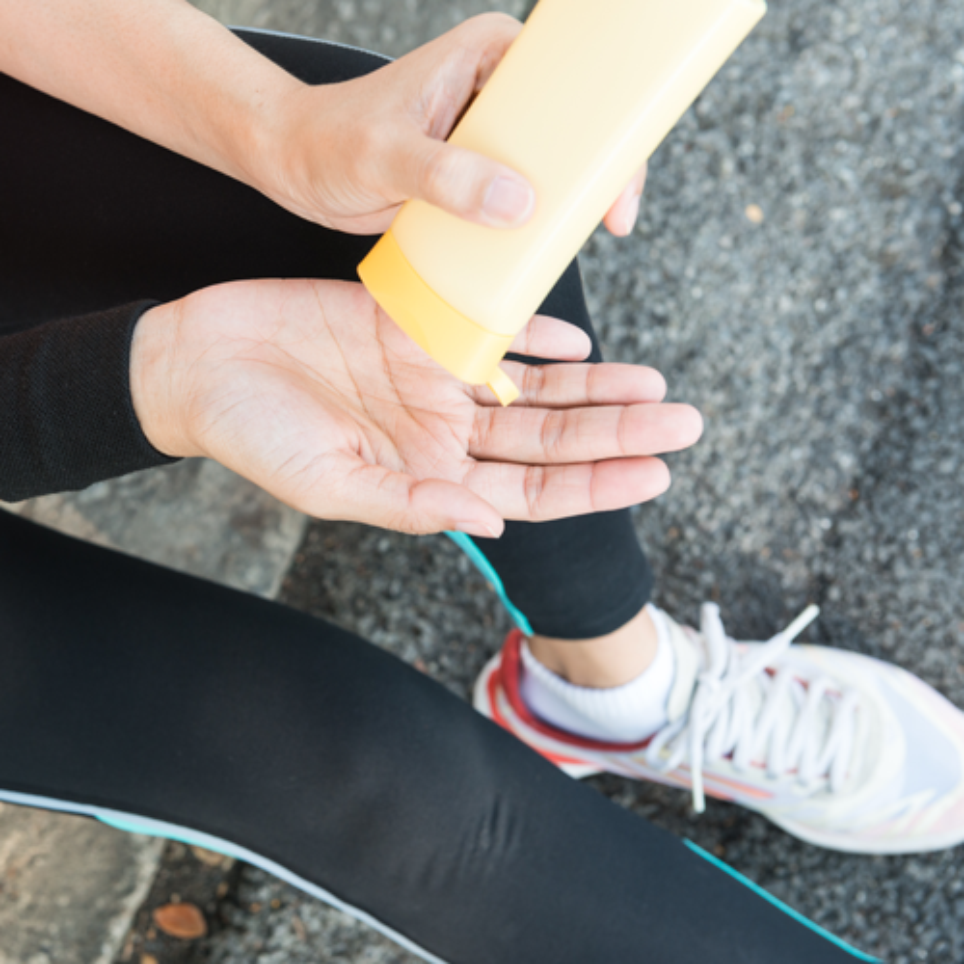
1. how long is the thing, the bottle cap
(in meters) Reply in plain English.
It measures roughly 0.063 metres.
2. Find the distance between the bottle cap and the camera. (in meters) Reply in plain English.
I'd say 0.376 metres.
